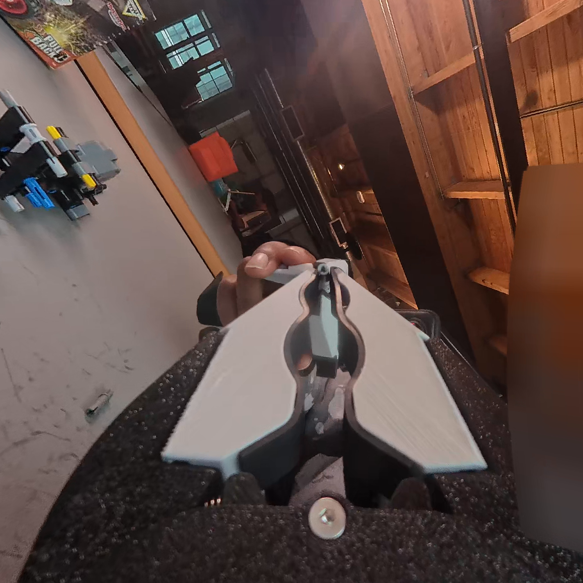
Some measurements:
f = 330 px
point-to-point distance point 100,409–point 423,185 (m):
4.455
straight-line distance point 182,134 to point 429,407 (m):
3.949
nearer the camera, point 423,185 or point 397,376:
point 397,376
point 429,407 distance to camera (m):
0.071
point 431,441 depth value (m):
0.064
